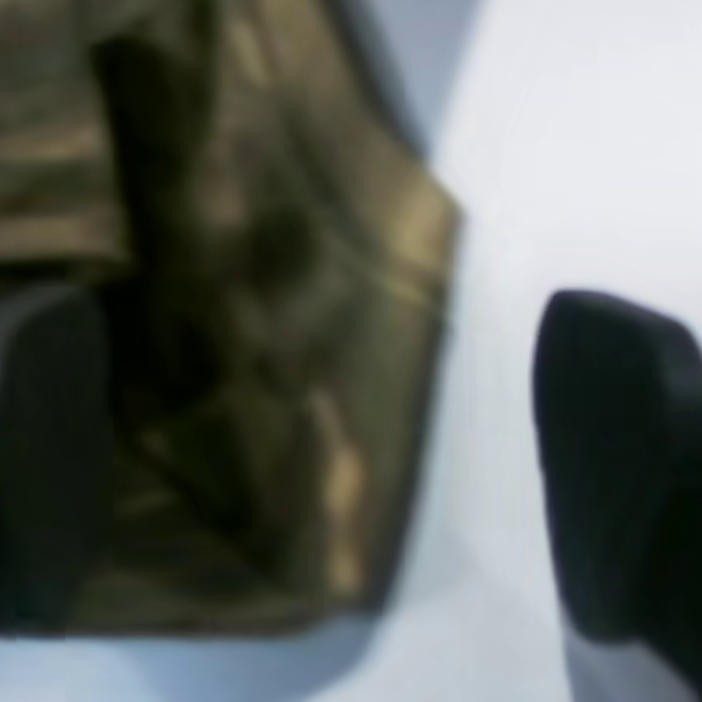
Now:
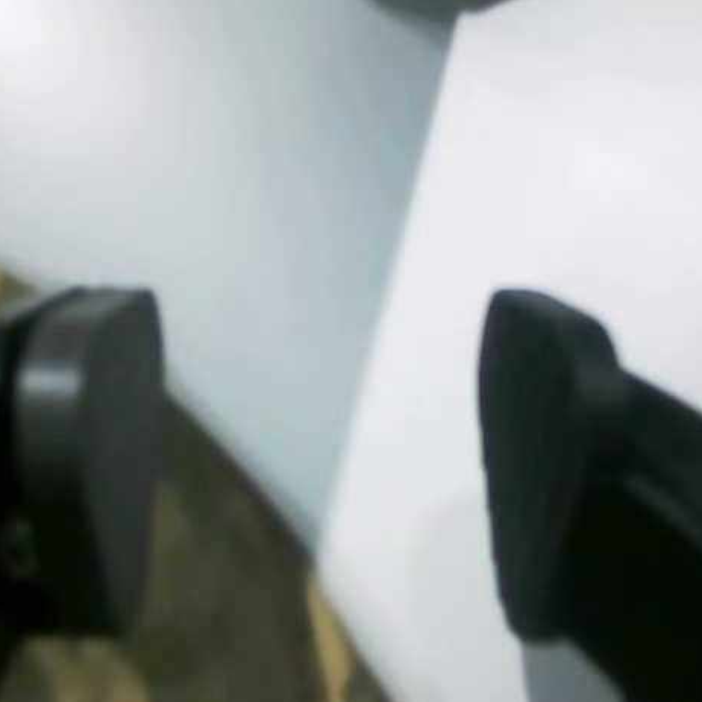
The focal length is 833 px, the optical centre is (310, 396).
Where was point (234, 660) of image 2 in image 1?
[327, 343]
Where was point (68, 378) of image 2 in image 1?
moved
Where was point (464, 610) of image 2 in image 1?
[564, 272]
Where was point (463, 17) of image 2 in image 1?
out of view
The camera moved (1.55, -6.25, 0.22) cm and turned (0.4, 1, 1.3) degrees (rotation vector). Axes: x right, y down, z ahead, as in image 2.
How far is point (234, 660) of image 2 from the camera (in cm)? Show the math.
Match in image 1: (327, 343)
Lens distortion: small
With the camera's turn undone = (327, 343) rotated by (-0.4, -1, -1.3) degrees = (311, 349)
Parallax in y = 349 - 660 = -311 px
Pixels from centre = 349 - 396 = -47 px
Depth = (focal length * move down - pixels from centre * move ahead) / parallax = (833 * (-6.25) - (-47) * 0.22) / (-311) = (-5206.25 - (-10.34)) / (-311) = -5195.91 / (-311) = 16.7 cm
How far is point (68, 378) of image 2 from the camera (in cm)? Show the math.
Match in image 1: it moved, so can't triangulate
Estimated depth ≈ 8.3 cm
